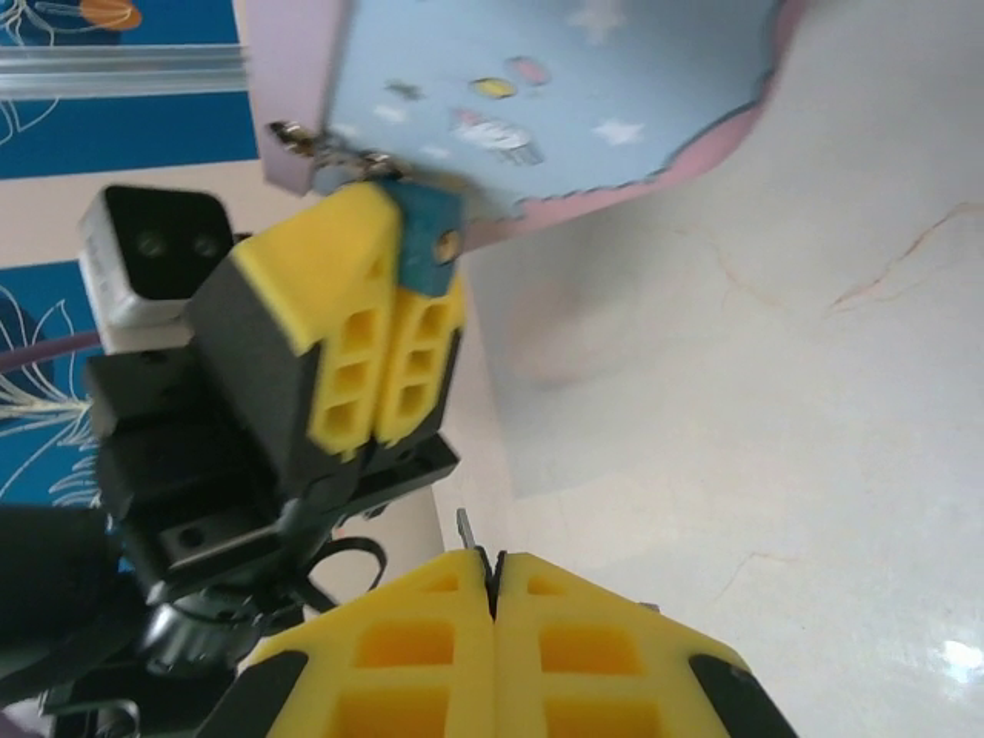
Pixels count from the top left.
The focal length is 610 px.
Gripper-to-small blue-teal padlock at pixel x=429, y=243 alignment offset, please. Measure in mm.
left by 16 mm, up by 35 mm

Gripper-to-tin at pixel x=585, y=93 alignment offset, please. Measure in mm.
right by 13 mm, up by 69 mm

